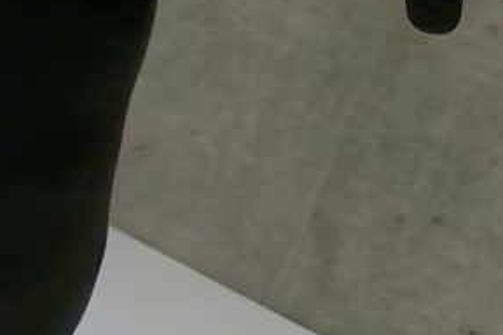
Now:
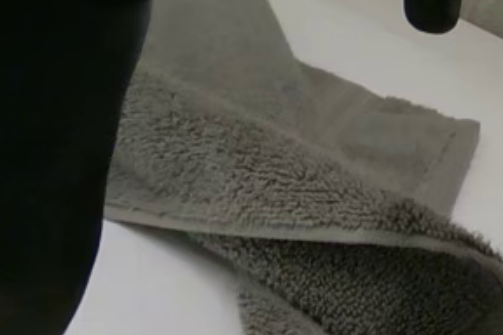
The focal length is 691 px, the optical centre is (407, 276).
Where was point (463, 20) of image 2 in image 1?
[269, 308]
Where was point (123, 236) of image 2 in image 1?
out of view
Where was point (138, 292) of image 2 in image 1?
out of view
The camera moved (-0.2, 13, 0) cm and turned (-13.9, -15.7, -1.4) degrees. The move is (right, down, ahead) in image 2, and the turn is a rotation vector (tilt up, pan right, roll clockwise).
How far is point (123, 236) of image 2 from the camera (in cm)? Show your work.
Same point in image 1: out of view, so can't triangulate
Estimated depth ~ 26.1 cm
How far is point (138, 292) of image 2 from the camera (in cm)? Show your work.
Same point in image 1: out of view, so can't triangulate
Estimated depth ~ 24.2 cm
